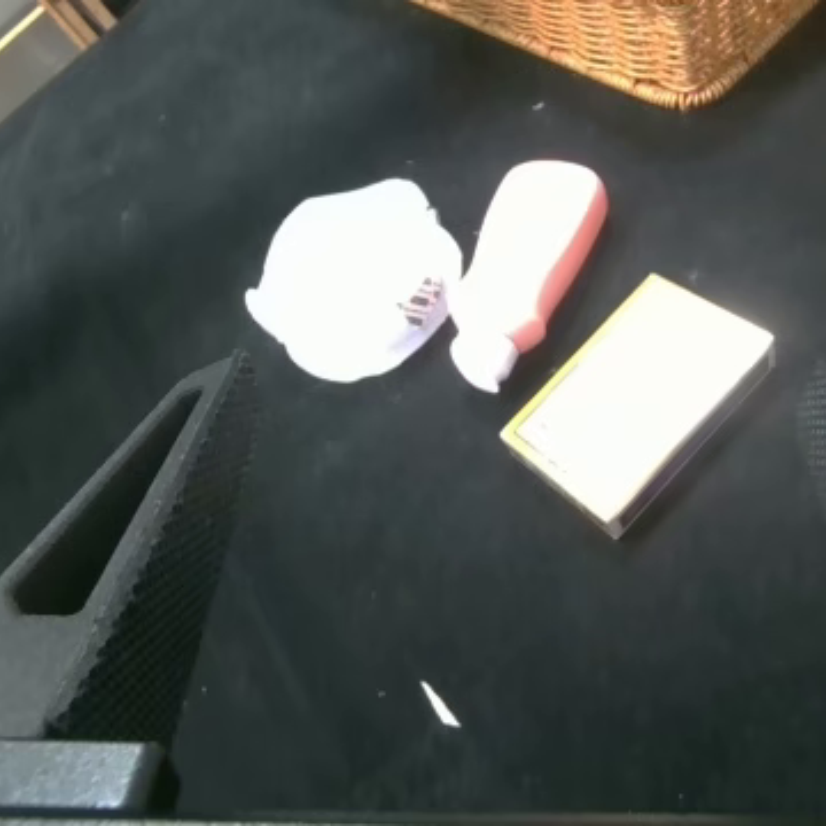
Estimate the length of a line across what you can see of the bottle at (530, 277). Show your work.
Actual span ≈ 4.6 cm
Edge pixels: (476, 250), (562, 293)
Span in the image = √((562 - 476)² + (293 - 250)²) = 96 px
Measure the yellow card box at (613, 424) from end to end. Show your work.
Actual span ≈ 9.6 cm
Edge pixels: (556, 488), (720, 308)
Span in the image = √((720 - 556)² + (488 - 308)²) = 244 px
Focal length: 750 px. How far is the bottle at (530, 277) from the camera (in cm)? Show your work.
Depth = focal length × actual span / span in the image = 750 × 4.6 / 96 = 35.9 cm
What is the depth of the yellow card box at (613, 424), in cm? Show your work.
Depth = focal length × actual span / span in the image = 750 × 9.6 / 244 = 29.5 cm
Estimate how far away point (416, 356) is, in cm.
36.3
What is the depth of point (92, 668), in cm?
7.5
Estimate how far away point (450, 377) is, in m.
0.350
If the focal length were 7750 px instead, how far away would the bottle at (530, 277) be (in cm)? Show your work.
Depth = focal length × actual span / span in the image = 7750 × 4.6 / 96 = 371.4 cm
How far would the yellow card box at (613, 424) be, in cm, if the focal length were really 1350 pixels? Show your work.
Depth = focal length × actual span / span in the image = 1350 × 9.6 / 244 = 53.1 cm
